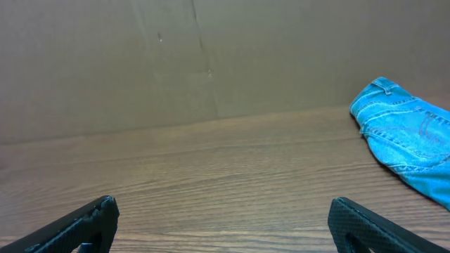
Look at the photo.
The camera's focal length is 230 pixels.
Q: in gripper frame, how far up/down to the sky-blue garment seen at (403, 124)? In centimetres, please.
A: 9.3 centimeters down.
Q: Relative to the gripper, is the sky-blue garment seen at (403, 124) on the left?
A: No.
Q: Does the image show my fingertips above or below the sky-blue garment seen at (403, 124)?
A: Below.
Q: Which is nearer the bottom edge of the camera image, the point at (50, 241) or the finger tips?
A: The point at (50, 241).
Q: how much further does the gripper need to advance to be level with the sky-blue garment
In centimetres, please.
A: 29.7 centimeters.
